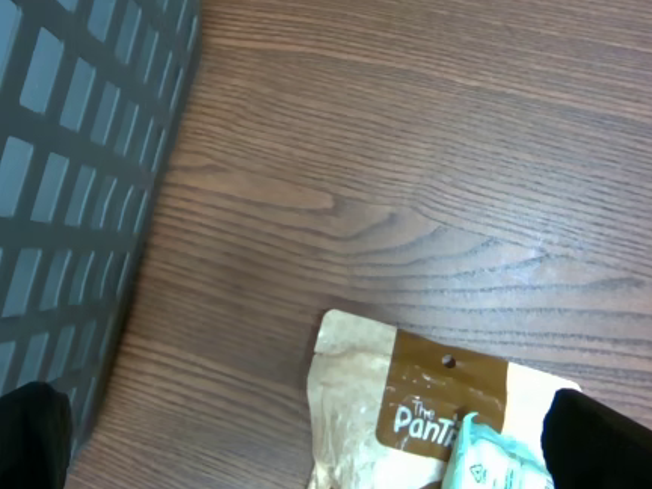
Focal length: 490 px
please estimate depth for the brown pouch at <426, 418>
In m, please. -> 0.267
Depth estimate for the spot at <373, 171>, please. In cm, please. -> 30.8
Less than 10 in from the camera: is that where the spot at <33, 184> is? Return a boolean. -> True
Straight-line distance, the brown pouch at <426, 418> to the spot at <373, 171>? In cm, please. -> 14.7
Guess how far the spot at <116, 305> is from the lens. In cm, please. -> 28.0
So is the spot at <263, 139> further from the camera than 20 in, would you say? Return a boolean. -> False
